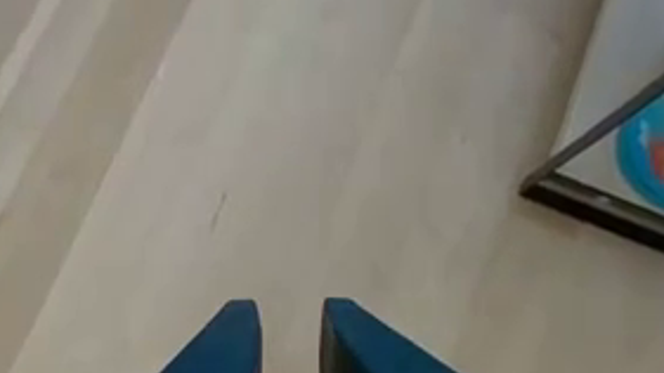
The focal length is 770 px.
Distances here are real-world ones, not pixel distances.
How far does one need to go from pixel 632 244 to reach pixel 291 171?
0.695 feet

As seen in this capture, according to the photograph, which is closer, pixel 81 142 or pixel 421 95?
pixel 81 142

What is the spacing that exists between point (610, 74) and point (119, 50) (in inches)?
11.87

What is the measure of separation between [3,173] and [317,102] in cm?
20.5

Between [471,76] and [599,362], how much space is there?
0.191 meters

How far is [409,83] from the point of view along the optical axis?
50.9 cm

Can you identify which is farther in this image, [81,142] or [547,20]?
[547,20]

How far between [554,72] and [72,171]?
12.48 inches

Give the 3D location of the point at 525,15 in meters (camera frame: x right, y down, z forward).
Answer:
(0.125, -0.113, 0.533)

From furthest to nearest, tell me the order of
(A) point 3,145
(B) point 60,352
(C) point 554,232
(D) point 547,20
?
(D) point 547,20 → (C) point 554,232 → (A) point 3,145 → (B) point 60,352

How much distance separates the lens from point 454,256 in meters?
0.482

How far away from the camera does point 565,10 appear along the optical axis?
1.761 ft

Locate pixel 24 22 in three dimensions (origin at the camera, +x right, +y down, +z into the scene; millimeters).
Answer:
(-205, -110, 488)

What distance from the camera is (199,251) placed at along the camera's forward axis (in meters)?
0.462

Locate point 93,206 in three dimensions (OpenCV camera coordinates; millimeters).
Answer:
(-149, 12, 461)

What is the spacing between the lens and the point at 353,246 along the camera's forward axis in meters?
0.475

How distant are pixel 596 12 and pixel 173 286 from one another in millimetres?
331

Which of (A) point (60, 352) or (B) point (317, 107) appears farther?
(B) point (317, 107)

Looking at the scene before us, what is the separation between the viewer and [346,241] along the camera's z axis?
476 millimetres

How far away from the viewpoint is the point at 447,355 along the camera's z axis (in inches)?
18.32

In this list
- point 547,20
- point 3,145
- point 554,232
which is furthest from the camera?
point 547,20

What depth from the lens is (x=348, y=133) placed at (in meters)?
0.495

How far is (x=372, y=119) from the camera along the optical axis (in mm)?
499
